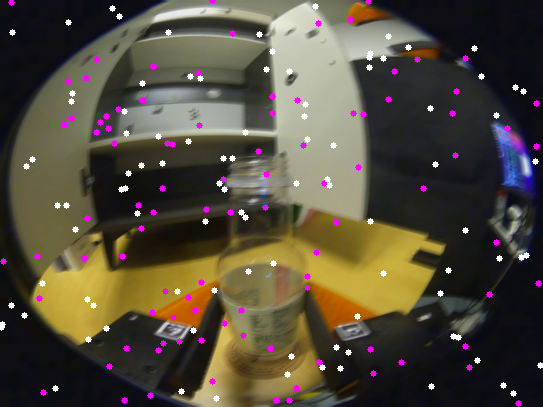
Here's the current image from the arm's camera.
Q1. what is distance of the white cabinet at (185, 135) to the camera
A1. 321 mm

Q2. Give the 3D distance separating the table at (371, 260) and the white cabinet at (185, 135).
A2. 499 mm

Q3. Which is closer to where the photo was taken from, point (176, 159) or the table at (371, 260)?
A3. the table at (371, 260)

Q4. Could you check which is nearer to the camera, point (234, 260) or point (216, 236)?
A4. point (234, 260)

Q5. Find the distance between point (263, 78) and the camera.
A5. 441 mm

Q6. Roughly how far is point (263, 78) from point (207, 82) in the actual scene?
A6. 243 mm

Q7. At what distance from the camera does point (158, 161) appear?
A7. 481 mm

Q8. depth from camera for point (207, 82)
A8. 510 mm

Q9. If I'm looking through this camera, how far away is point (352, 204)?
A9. 255 mm

